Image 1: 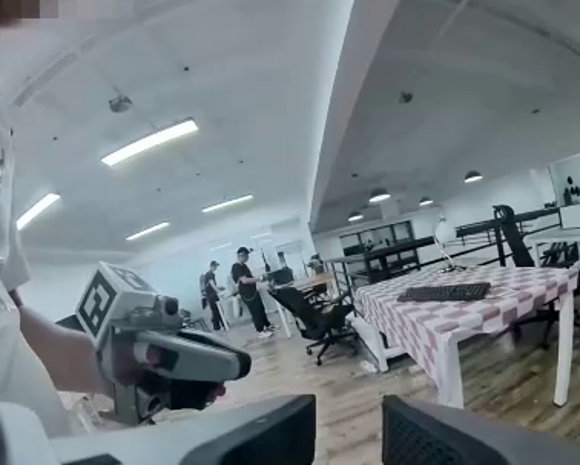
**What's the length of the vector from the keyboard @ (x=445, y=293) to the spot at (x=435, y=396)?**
Approx. 0.91 meters

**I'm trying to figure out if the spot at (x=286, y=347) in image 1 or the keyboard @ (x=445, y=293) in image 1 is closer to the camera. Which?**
The keyboard @ (x=445, y=293) in image 1

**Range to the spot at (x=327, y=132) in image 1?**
Approx. 2.15 meters

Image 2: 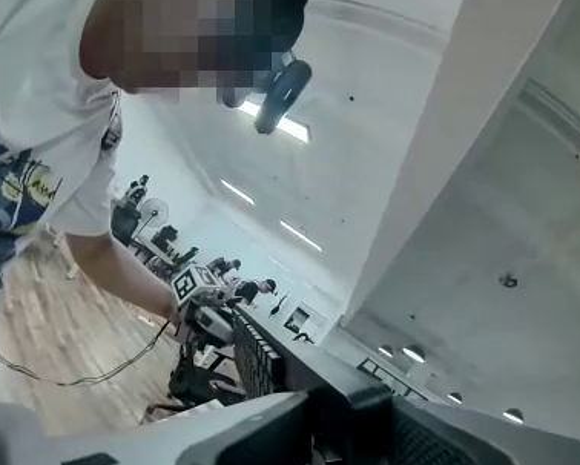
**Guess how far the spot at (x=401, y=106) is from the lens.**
Approx. 2.35 meters

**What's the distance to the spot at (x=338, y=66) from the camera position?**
Approx. 2.49 meters

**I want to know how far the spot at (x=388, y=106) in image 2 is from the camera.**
Approx. 2.46 meters

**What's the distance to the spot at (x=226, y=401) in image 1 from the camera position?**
Approx. 1.98 meters

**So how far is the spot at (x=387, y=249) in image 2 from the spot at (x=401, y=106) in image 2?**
Approx. 1.77 meters

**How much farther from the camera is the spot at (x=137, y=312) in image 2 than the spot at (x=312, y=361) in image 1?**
0.70 meters

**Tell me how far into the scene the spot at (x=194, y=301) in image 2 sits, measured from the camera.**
Approx. 0.45 meters

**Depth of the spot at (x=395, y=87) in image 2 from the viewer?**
Approx. 2.23 meters

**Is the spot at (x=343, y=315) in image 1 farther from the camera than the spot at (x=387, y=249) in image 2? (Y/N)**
Y

